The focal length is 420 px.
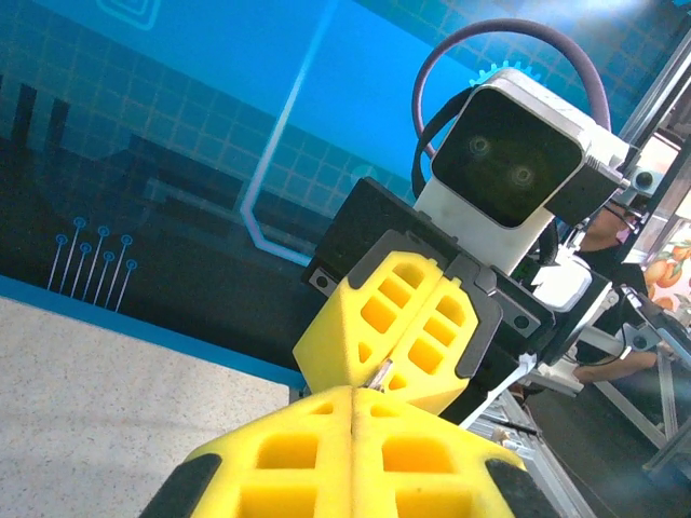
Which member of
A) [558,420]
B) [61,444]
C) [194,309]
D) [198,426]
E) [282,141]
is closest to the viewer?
[61,444]

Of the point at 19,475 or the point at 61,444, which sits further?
the point at 61,444

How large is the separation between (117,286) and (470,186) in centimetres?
70.1

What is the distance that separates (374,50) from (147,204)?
1.370 ft

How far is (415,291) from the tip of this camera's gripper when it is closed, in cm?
5.8

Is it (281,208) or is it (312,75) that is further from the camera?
(281,208)

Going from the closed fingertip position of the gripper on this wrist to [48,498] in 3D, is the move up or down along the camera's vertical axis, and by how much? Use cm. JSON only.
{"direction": "down", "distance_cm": 20.6}

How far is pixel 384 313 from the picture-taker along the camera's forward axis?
5.25 inches

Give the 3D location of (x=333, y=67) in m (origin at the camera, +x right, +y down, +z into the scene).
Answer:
(-0.018, -0.278, 0.610)

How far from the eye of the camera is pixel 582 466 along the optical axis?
230.0 cm

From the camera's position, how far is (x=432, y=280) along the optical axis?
5.82 inches

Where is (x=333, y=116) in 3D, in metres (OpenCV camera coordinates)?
(-0.019, -0.216, 0.636)

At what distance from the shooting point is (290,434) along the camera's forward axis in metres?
0.071

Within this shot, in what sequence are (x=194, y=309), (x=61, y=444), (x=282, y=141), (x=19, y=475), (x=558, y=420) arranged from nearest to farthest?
(x=19, y=475)
(x=61, y=444)
(x=282, y=141)
(x=194, y=309)
(x=558, y=420)

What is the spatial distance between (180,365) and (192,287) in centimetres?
13.2

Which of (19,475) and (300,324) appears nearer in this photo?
(19,475)

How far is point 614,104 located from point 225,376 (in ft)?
2.549

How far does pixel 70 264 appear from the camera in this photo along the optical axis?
2.239 feet

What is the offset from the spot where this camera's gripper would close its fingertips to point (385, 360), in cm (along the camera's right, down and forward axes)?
(1.0, -0.5, 2.7)

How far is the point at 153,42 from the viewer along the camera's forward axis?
57.4cm

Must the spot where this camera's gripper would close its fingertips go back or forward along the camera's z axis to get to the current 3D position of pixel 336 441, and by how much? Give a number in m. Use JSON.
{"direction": "back", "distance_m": 0.025}

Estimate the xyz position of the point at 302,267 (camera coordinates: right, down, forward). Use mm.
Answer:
(-73, 15, 726)

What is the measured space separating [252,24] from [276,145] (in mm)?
167

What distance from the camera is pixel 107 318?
700 millimetres

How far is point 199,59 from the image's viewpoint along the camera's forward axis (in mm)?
588

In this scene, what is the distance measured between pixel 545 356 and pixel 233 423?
43.3cm

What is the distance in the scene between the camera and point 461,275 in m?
0.156
